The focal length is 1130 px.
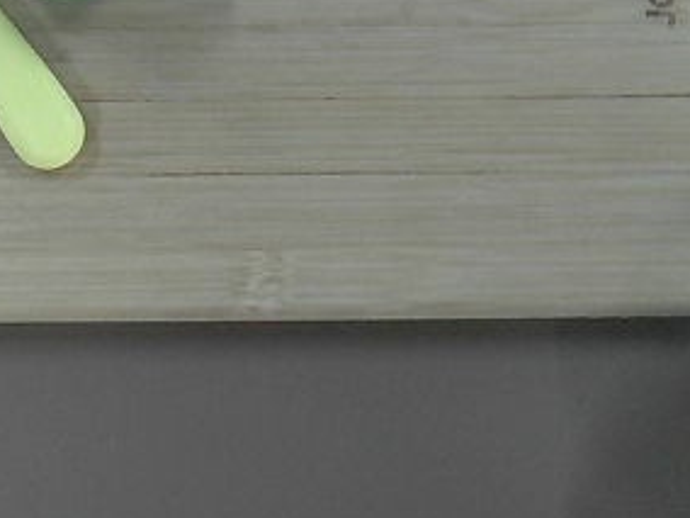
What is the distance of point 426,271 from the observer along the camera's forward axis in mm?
345

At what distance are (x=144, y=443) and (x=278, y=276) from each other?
66 millimetres

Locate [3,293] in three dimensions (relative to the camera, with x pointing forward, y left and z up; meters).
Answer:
(0.329, 0.102, -0.010)

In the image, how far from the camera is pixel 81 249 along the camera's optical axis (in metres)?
0.33

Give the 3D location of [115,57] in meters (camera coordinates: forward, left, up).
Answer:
(0.345, 0.070, 0.061)

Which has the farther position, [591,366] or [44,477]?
[591,366]

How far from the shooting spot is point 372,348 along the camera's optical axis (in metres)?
0.35

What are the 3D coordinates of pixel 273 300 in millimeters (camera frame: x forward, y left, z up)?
(339, 21, -12)

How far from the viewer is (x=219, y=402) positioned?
34.5cm

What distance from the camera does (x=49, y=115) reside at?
0.33 metres

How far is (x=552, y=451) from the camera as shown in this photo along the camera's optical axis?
35.4 centimetres

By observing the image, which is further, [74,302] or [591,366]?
[591,366]

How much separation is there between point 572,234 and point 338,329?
0.07 meters

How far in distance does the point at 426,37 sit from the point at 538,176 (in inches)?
2.12

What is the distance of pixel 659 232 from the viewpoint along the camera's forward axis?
355 mm

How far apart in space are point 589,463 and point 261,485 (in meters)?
0.10

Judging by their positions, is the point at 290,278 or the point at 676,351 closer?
the point at 290,278

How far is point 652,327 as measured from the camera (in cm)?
36.4

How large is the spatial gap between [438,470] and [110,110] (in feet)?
0.49

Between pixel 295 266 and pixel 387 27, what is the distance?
0.08 meters

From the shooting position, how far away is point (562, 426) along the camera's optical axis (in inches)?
14.00
